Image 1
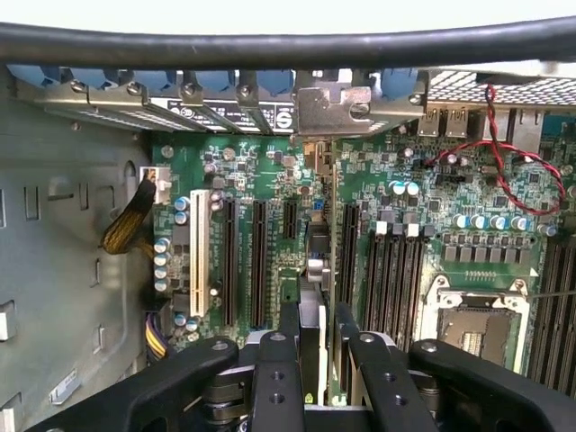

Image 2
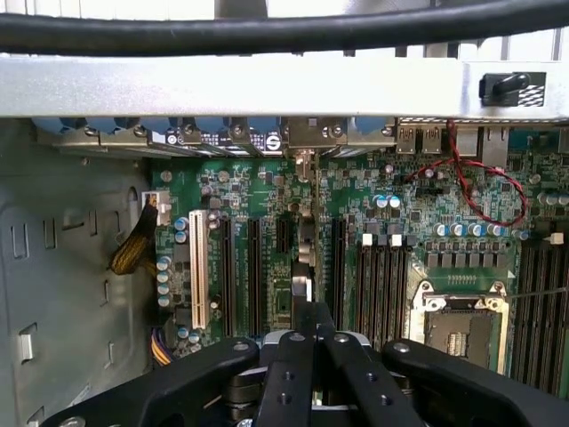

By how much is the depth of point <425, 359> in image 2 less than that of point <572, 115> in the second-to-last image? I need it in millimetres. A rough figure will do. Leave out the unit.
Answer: 119
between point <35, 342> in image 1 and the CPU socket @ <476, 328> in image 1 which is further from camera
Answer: CPU socket @ <476, 328> in image 1
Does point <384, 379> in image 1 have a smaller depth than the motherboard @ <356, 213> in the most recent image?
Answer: Yes.
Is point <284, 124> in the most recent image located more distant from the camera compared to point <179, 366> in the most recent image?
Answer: Yes.
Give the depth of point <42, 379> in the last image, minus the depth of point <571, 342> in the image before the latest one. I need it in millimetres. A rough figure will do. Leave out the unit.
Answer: -103
